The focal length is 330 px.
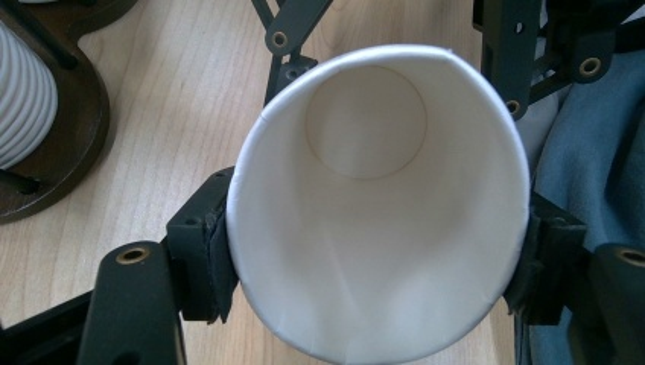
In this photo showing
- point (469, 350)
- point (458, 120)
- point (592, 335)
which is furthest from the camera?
point (469, 350)

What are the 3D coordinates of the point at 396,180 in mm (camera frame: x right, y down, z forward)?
(28, -1, 122)

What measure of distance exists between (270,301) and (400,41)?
196 millimetres

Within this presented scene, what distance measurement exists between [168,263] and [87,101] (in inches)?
5.55

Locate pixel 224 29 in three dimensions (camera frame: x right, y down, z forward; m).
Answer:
(-0.058, -0.091, 0.197)

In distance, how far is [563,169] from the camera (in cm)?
18.7

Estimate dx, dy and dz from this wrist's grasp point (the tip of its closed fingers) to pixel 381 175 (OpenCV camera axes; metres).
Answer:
(0.013, -0.009, 0.015)

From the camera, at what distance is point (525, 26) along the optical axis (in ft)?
0.259

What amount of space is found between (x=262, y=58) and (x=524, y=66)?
149mm

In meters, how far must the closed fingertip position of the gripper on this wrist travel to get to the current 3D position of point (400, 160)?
0.026

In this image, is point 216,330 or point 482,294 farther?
point 216,330

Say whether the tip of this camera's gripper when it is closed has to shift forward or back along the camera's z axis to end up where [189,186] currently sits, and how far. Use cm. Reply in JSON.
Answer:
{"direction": "forward", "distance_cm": 6.0}

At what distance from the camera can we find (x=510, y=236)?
0.235ft

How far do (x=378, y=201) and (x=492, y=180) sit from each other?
4.6cm

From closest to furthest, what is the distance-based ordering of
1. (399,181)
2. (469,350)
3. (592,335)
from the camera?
(592,335) → (399,181) → (469,350)

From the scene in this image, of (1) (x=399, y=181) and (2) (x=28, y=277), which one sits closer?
(1) (x=399, y=181)

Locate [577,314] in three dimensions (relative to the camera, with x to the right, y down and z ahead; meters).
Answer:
(0.051, 0.026, 0.064)

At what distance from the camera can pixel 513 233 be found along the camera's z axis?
0.234 feet

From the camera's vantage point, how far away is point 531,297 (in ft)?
0.230

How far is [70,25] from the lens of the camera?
0.170 m

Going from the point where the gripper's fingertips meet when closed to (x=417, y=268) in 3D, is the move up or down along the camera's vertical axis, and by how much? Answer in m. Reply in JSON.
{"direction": "down", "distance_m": 0.017}

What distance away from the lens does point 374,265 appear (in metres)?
0.096

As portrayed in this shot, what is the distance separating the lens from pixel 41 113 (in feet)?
0.487

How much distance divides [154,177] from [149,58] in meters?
0.070

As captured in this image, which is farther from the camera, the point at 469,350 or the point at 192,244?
the point at 469,350

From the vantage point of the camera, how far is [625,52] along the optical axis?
24.4 centimetres

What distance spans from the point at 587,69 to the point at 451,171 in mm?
50
